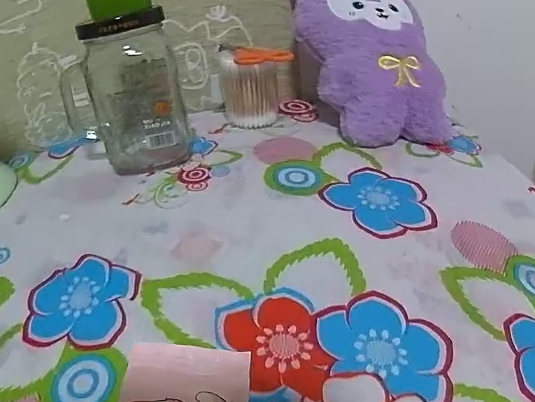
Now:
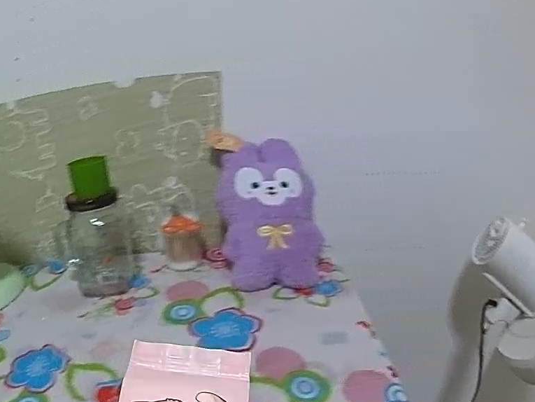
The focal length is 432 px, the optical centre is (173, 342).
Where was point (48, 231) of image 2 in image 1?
[39, 103]
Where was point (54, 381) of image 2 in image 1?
[123, 318]
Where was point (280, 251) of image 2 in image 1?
[411, 91]
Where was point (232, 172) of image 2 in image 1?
out of view
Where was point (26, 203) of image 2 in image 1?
[2, 70]
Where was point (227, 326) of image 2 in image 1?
[378, 192]
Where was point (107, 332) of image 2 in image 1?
[186, 218]
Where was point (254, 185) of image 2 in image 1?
[357, 5]
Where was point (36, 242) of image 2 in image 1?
[22, 123]
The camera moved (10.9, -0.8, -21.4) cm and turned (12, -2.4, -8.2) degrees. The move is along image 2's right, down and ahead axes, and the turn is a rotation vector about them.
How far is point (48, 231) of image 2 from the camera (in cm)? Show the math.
Same point in image 1: (39, 103)
Lens distortion: too large to triangulate
Estimated depth ≈ 68.5 cm
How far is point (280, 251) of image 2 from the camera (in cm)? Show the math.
Same point in image 1: (411, 91)
Lens distortion: too large to triangulate
Estimated depth ≈ 52.8 cm
